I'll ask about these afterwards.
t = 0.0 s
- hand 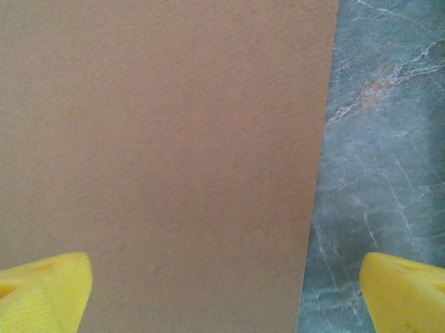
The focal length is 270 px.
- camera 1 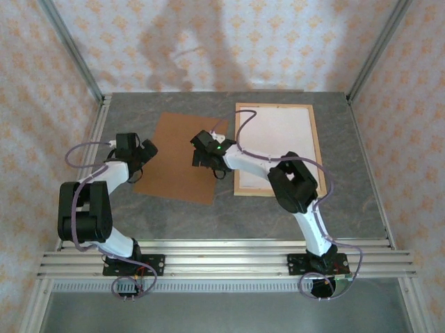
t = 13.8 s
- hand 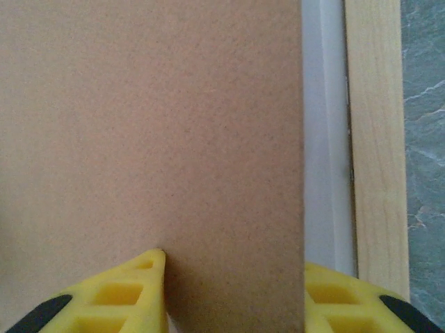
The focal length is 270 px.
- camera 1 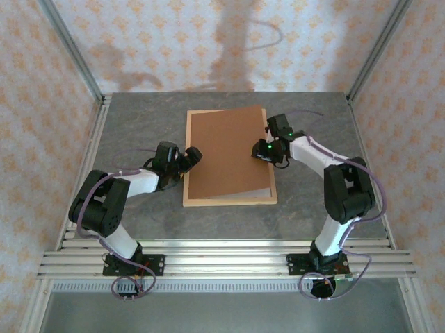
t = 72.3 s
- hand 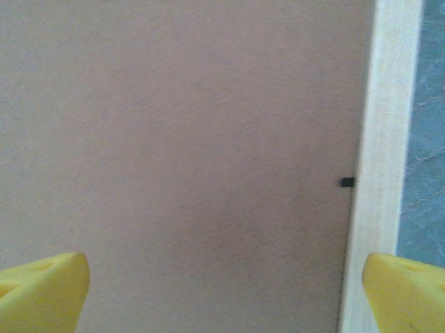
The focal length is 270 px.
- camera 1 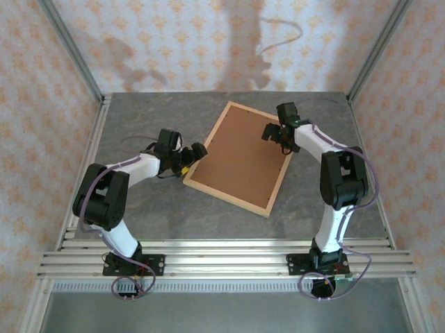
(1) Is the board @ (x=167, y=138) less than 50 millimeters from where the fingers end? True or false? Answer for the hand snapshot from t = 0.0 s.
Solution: false
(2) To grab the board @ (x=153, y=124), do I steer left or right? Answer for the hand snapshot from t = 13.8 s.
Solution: left
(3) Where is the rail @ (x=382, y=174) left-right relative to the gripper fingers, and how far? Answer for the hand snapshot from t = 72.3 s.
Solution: right: 77 millimeters
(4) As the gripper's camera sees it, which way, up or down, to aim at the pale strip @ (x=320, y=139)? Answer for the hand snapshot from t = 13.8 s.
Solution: up
